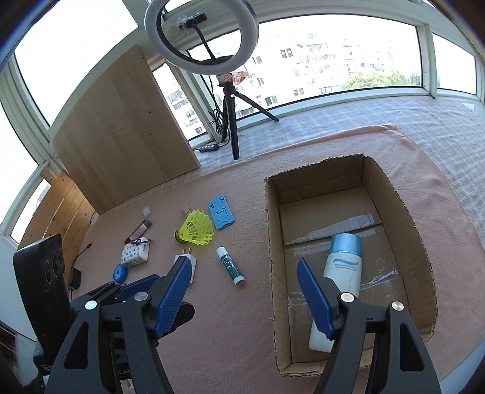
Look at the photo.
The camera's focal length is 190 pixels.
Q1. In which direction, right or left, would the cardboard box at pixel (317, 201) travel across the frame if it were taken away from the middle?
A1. right

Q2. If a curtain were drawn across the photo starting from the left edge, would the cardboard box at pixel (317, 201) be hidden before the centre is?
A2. no

